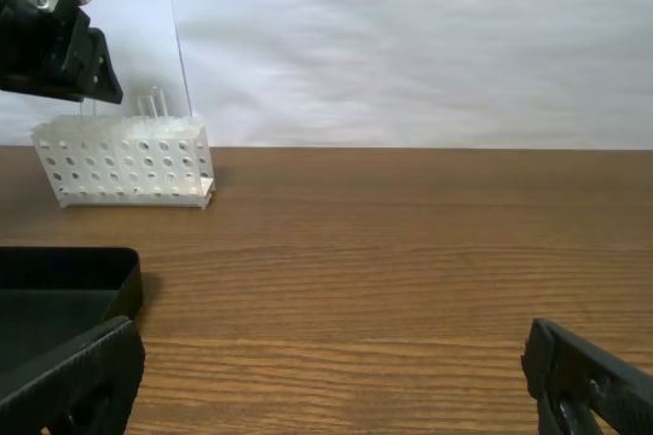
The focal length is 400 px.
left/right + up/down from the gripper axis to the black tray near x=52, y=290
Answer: 25.1 centimetres left and 14.5 centimetres down
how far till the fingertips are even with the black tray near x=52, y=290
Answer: roughly 19.9 centimetres
